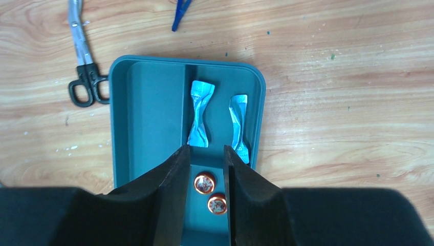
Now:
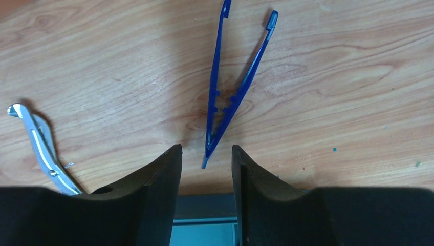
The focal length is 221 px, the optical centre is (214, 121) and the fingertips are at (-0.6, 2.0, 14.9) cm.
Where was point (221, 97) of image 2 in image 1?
out of view
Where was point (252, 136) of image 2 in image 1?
[210, 12]
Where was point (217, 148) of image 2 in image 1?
[184, 20]
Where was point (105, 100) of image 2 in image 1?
out of view
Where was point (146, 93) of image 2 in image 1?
out of view
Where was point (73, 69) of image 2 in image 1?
out of view
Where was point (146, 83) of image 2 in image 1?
out of view
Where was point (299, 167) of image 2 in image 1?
[242, 46]
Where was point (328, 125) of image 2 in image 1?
[262, 10]
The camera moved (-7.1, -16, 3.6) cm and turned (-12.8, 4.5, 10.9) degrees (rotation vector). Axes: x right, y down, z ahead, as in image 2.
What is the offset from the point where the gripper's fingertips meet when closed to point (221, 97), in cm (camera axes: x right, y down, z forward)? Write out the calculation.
Same point in image 1: out of view, so can't triangulate
Depth ≈ 13.9 cm
Right of the camera = (x - centre x) × depth / focal length = (221 - 214) × 13.9 / 221 = 0.4 cm
Down from the camera = (y - centre y) × depth / focal length = (97 - 121) × 13.9 / 221 = -1.5 cm
Offset = (right, down, depth) - fingertips = (0.4, -1.5, 13.9) - (-0.6, 2.0, 14.9) = (1.0, -3.5, -1.0) cm
Is that point where the fingertips would close? no
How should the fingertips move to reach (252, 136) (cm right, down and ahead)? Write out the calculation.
Same point in image 1: (210, 12)
Lens distortion: small
With the camera's turn undone = (210, 12) rotated by (12.8, -4.5, -10.9) degrees = (161, -54)
Shift in y = -54 - 136 = -190 px
Pixels from centre = -54 - 121 = -175 px
Depth = (focal length × move down - pixels from centre × move ahead) / shift = (221 × (-16) - (-175) × 3.6) / (-190) = (-3536 - (-630)) / (-190) = -2906 / (-190) = 15.3 cm
Right of the camera = (x - centre x) × depth / focal length = (252 - 214) × 15.3 / 221 = 2.6 cm
Down from the camera = (y - centre y) × depth / focal length = (136 - 121) × 15.3 / 221 = 1.0 cm
Offset = (right, down, depth) - fingertips = (2.6, 1.0, 15.3) - (-0.6, 2.0, 14.9) = (3.2, -1.0, 0.4) cm
Is that point where the fingertips would close? maybe
